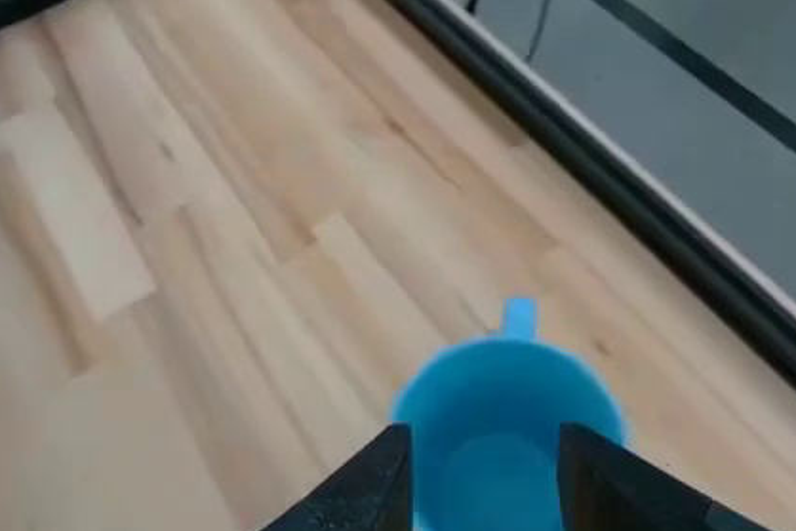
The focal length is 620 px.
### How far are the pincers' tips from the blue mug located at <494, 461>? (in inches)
Roughly 8 in.

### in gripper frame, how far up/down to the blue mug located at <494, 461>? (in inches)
Down by 4 in.

